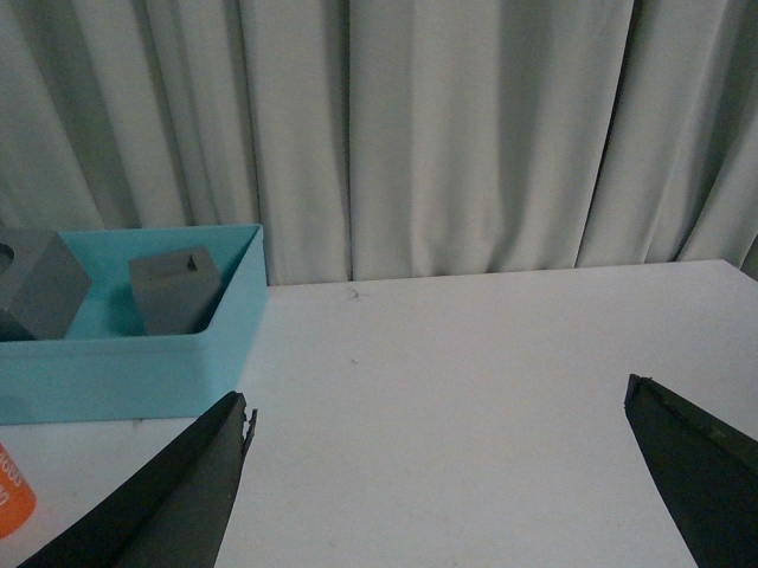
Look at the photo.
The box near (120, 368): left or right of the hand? left
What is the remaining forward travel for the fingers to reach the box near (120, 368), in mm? 243
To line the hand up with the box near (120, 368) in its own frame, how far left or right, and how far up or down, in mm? left: 236 / down: 195
